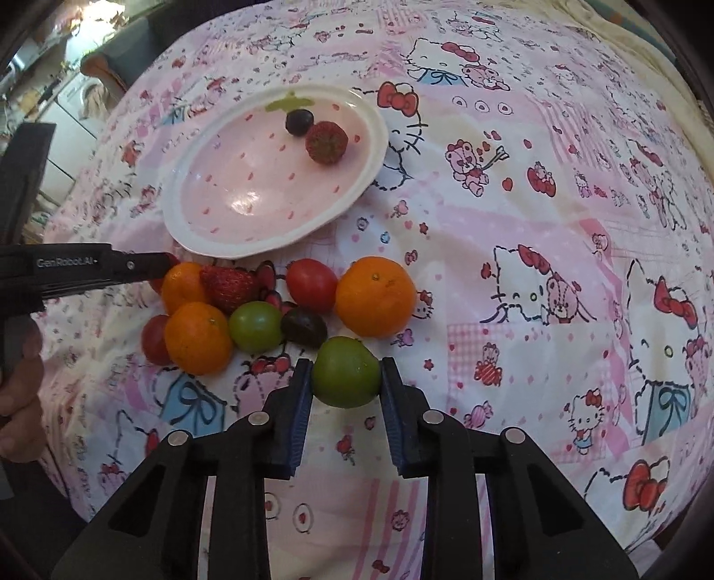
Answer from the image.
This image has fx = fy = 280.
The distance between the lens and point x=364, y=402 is 11.9cm.
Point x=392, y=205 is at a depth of 17.3cm.
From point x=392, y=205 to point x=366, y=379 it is 11.3cm.
